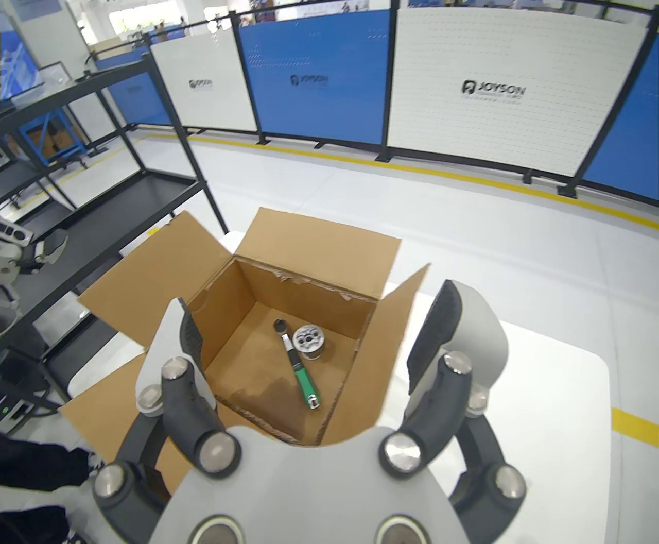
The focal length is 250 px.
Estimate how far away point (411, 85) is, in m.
1.79
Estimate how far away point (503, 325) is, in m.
0.50
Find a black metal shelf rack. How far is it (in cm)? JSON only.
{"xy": [102, 205], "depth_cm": 80.4}
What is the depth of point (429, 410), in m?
0.07
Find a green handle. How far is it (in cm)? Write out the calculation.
Position in the image: (300, 368)
Endpoints: (298, 370), (316, 407)
Span in pixels = sqrt((316 - 298)**2 + (407 - 370)**2) = 41 px
True span ~ 7.0 cm
Depth = focal length * true span / span in pixels = 250 * 7.0 / 41 = 42.7 cm
